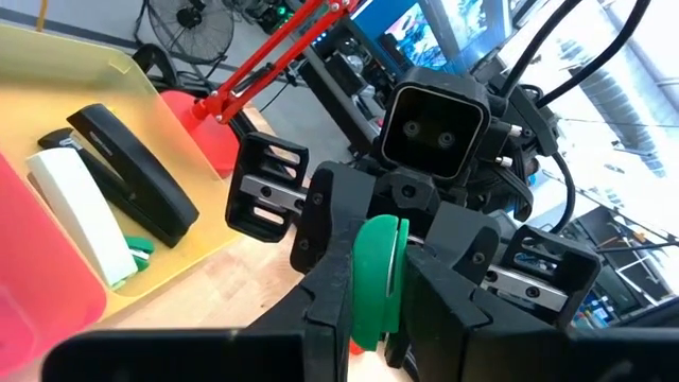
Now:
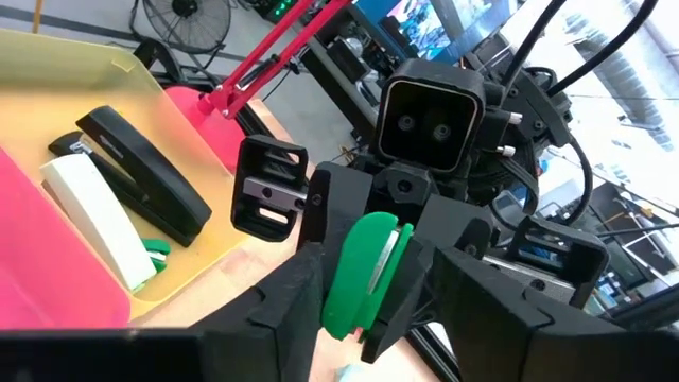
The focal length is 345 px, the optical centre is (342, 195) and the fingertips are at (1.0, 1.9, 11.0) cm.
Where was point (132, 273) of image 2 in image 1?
[111, 268]
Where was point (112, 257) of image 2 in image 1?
[93, 251]
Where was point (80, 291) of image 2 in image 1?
[55, 284]
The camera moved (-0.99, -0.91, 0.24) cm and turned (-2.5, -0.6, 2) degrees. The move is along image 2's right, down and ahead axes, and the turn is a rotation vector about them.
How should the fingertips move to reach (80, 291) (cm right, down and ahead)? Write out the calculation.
In image 1: (55, 284)
Lens distortion: small
With the camera's turn undone = (55, 284) rotated by (2.5, 0.6, -2) degrees = (67, 277)
Disparity in y = 277 - 291 = -14 px
Pixels from centre = 277 - 195 = 82 px
Depth = (focal length * move down - pixels from centre * move ahead) / disparity = (345 * (-0.91) - 82 * 0.24) / (-14) = (-313.95 - 19.68) / (-14) = -333.63 / (-14) = 23.8 cm
Right of the camera ~ -18.3 cm
Down from the camera ~ 6.8 cm
Offset = (right, down, depth) - fingertips = (-18.3, 6.8, 23.8) - (1.0, 1.9, 11.0) = (-19.3, 4.9, 12.8) cm
Would closing now pinch that exact spot? no
